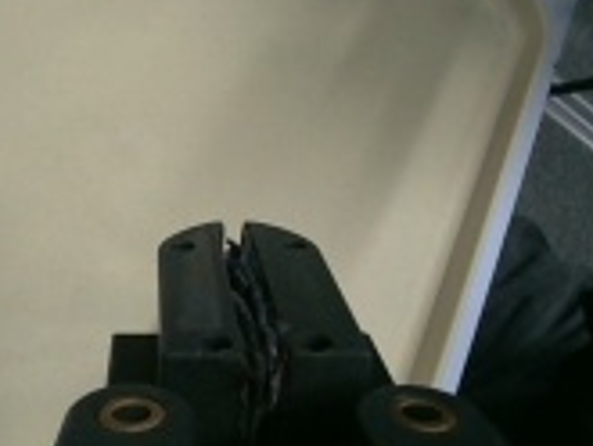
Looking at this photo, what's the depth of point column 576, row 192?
about 137.9 cm
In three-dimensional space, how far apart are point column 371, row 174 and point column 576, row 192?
about 115.7 cm
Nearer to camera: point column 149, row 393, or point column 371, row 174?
point column 149, row 393
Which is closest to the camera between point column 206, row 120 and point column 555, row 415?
point column 206, row 120
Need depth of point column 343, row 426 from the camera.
about 8.4 cm
